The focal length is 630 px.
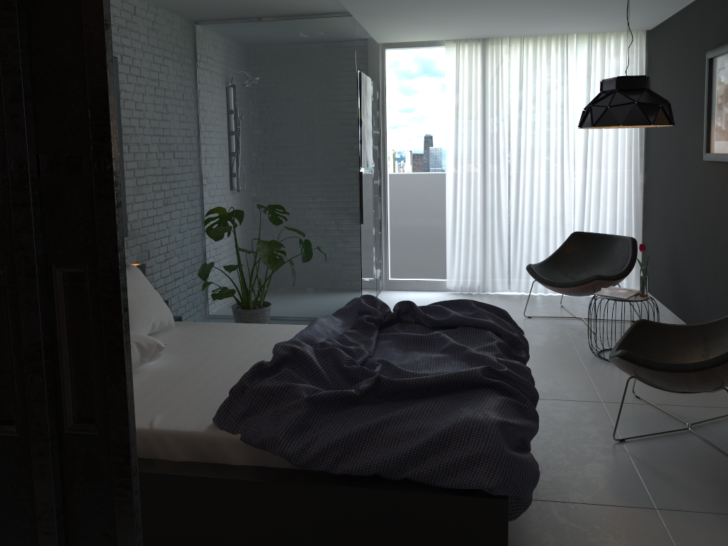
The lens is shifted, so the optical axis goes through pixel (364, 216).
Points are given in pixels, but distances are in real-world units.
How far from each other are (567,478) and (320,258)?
118 inches

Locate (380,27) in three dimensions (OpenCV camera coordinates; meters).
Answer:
(0.14, -1.60, 5.31)

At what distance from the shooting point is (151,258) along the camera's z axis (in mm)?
4621

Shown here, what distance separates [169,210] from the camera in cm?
490

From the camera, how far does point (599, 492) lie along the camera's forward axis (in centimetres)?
264

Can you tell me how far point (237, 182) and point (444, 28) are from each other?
2229mm

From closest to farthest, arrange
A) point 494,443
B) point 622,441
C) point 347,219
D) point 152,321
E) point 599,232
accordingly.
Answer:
point 494,443 < point 622,441 < point 152,321 < point 347,219 < point 599,232

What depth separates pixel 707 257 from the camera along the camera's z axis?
430 centimetres

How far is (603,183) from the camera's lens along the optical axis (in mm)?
5986

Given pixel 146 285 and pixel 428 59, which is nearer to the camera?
pixel 146 285

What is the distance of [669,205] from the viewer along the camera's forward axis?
5142 mm

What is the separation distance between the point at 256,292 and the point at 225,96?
1.71m

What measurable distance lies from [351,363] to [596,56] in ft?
14.7

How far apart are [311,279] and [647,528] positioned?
3427 millimetres

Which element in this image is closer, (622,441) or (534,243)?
(622,441)

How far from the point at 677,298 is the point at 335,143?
2.99m

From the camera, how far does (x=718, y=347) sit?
3.31 meters

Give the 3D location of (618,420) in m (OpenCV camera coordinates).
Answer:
(1.24, 1.00, 3.07)

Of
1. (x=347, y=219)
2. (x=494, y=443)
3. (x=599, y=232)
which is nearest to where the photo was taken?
(x=494, y=443)

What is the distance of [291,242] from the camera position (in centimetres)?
537

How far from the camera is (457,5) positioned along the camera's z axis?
4545mm

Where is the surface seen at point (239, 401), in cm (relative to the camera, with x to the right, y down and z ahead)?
(-47, 69, 236)

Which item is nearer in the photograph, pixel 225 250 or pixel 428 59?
pixel 225 250
